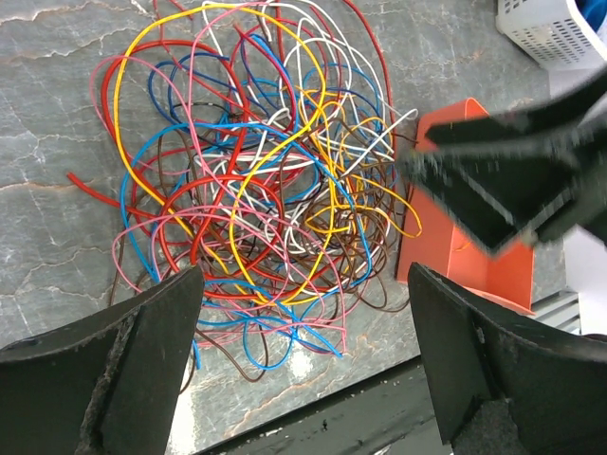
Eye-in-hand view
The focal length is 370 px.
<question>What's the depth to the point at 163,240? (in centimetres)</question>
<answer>21</answer>
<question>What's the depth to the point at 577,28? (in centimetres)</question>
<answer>49</answer>
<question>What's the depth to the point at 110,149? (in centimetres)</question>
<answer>23</answer>
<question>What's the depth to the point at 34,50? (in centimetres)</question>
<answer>21</answer>
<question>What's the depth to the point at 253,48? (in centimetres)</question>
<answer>29</answer>
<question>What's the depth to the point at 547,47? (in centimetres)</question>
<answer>57</answer>
